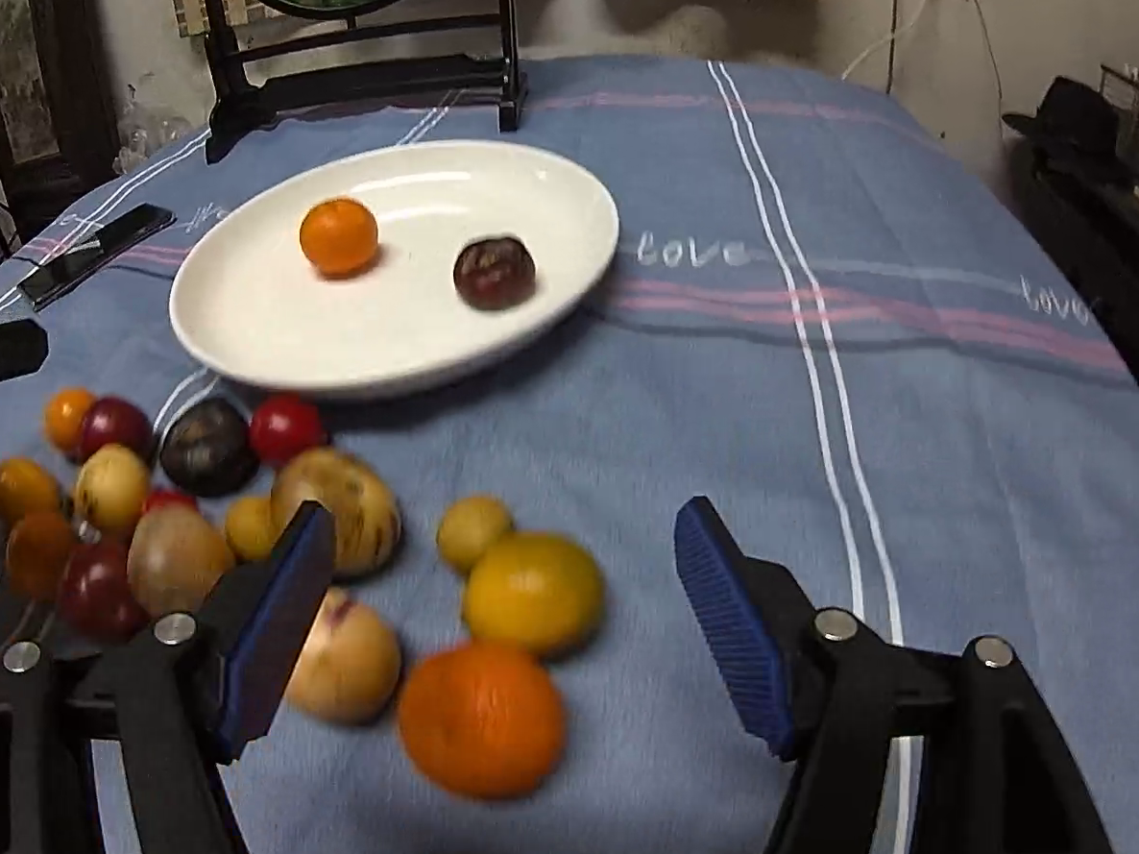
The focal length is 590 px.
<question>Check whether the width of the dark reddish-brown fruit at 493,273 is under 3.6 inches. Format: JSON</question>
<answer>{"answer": true}</answer>
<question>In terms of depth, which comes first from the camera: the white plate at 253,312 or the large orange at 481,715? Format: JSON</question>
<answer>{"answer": "large orange"}</answer>
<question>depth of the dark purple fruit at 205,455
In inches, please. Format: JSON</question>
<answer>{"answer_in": 8.5}</answer>
